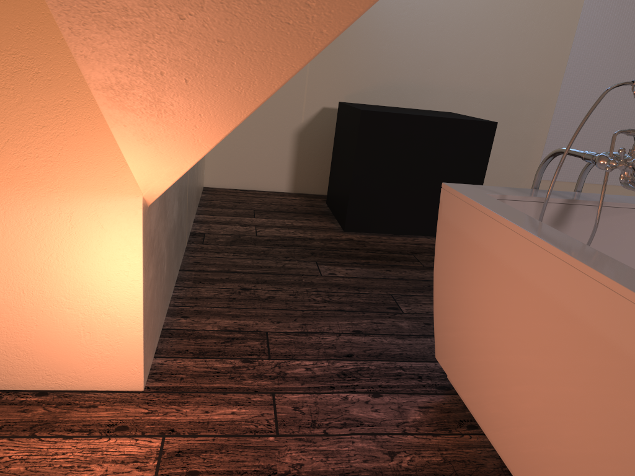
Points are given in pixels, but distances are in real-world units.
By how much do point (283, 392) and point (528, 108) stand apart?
378cm

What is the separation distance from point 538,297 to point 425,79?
354 centimetres

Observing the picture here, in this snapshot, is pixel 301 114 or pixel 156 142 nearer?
pixel 156 142

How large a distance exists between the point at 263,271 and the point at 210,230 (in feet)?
2.37

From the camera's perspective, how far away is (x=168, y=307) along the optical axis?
2.22 meters

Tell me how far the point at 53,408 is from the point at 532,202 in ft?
5.00

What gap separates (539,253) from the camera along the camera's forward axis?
1.19m

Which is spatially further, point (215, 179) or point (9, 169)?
point (215, 179)

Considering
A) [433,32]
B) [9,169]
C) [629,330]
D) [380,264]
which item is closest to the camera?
[629,330]

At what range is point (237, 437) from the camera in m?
1.50

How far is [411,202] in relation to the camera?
354 cm

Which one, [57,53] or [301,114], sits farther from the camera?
[301,114]

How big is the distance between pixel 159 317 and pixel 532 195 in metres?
1.31

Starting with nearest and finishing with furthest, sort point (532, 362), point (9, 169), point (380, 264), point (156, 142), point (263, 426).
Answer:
point (156, 142) < point (532, 362) < point (9, 169) < point (263, 426) < point (380, 264)

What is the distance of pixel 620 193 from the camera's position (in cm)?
496

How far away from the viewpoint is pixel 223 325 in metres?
2.12

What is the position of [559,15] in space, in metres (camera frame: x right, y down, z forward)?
(1.91, -1.93, 4.33)

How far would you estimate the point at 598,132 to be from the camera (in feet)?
15.4

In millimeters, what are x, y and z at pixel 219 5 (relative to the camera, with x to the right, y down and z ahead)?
(-115, -298, 642)

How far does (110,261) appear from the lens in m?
1.48

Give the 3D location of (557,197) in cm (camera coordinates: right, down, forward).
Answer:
(75, -19, 171)

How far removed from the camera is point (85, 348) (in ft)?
5.16

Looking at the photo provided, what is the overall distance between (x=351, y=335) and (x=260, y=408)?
606 millimetres
